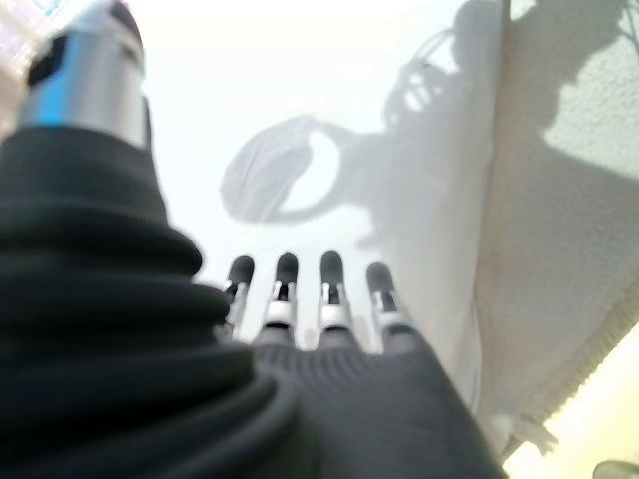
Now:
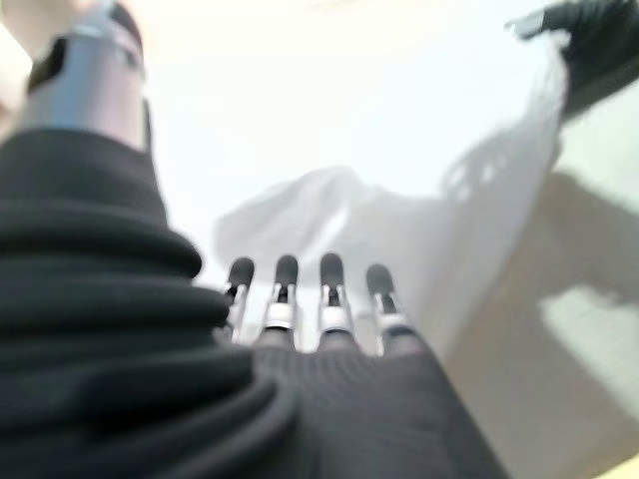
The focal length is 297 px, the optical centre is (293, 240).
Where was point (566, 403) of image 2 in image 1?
[631, 205]
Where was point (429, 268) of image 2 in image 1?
[440, 110]
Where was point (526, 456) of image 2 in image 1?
[613, 270]
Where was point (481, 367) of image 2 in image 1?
[532, 203]
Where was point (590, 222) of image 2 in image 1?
[579, 29]
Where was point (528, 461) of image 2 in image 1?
[617, 274]
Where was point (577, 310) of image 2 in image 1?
[604, 114]
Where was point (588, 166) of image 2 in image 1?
out of view
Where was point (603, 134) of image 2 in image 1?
out of view
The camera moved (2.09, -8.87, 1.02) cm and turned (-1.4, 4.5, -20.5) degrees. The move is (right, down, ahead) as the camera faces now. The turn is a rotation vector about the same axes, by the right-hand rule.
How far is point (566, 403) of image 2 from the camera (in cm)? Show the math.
Same point in image 1: (631, 205)
Lens distortion: too large to triangulate
Depth by eye ≈ 28.2 cm
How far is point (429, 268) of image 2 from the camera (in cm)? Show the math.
Same point in image 1: (440, 110)
Lens distortion: small
Corrected for the turn = (440, 110) rotated by (1.4, -4.5, 20.5) degrees = (449, 161)
Shift in y = 161 - 268 = -107 px
Pixels from centre = 161 - 240 = -79 px
Depth = (focal length · move down - pixels from centre · move ahead) / shift = (297 · (-8.87) - (-79) · 1.02) / (-107) = (-2634.39 - (-80.58)) / (-107) = -2553.81 / (-107) = 23.9 cm
